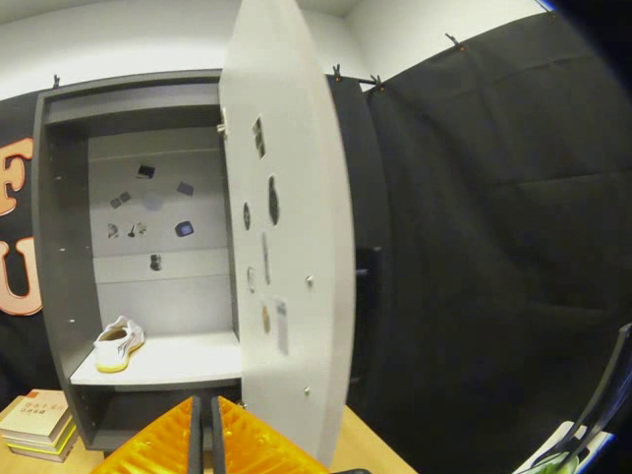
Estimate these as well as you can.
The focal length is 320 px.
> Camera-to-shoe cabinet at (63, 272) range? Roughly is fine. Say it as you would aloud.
forty-five centimetres
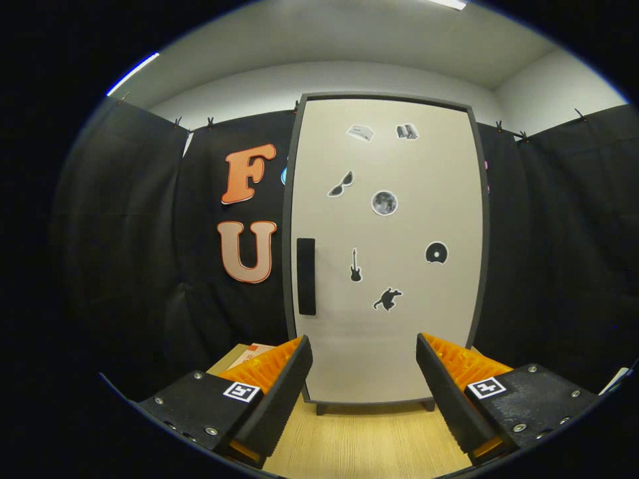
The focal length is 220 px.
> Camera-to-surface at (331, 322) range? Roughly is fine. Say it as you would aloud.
thirty-three centimetres
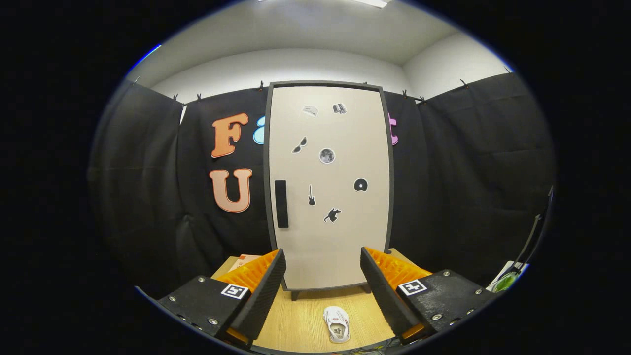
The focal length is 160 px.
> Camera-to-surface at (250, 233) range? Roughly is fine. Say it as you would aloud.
ninety-two centimetres
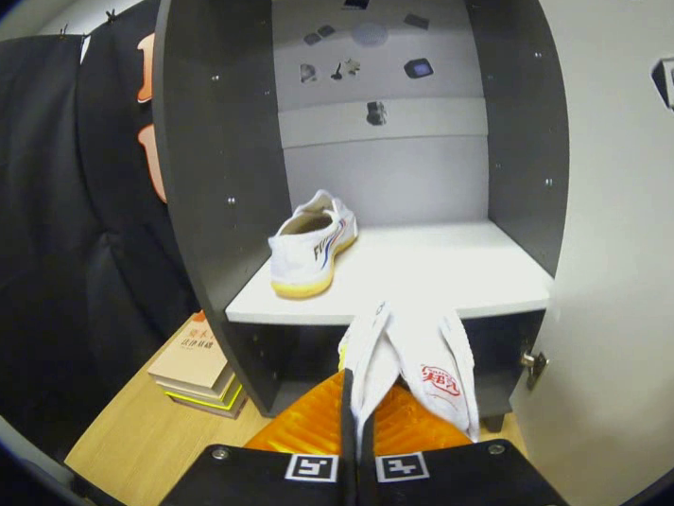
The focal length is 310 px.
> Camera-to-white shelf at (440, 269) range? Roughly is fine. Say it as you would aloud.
thirty-three centimetres
